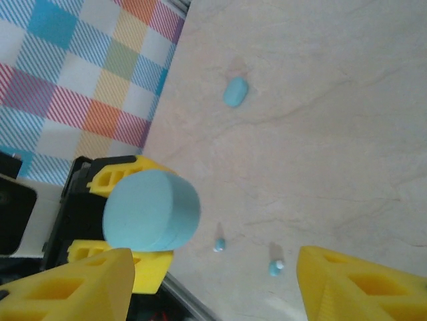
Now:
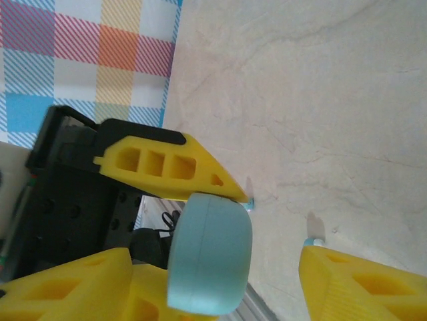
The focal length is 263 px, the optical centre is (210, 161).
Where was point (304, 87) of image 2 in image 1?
[262, 154]
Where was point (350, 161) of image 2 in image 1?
[296, 200]
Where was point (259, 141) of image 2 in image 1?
[228, 193]
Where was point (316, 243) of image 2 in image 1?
[278, 264]
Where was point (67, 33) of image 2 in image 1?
[63, 102]
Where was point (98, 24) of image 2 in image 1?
[90, 98]
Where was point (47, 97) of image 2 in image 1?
[28, 151]
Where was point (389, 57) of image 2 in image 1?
[312, 136]
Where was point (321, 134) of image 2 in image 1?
[276, 184]
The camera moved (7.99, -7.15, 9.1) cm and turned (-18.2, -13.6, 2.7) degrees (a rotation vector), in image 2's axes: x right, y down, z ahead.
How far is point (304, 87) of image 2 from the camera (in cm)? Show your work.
In image 1: (262, 154)
Lens distortion: small
With the camera's turn undone = (262, 154) rotated by (18.2, 13.6, -2.7) degrees = (335, 57)
Parallax in x = 335 - 304 = 31 px
Pixels from centre = 335 - 210 = 125 px
Depth = (focal length · move right - pixels from centre · move ahead) / parallax = (263 · 7.99 - 125 · 9.1) / 31 = (2101.37 - 1137.5) / 31 = 963.87 / 31 = 31.1 cm
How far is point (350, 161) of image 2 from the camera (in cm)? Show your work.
In image 1: (296, 200)
Lens distortion: small
With the camera's turn undone = (296, 200) rotated by (18.2, 13.6, -2.7) degrees = (374, 109)
Parallax in y = 109 - 161 = -52 px
Pixels from centre = 109 - 161 = -52 px
Depth = (focal length · move down - pixels from centre · move ahead) / parallax = (263 · (-7.15) - (-52) · 9.1) / (-52) = (-1880.45 - (-473.2)) / (-52) = -1407.25 / (-52) = 27.1 cm
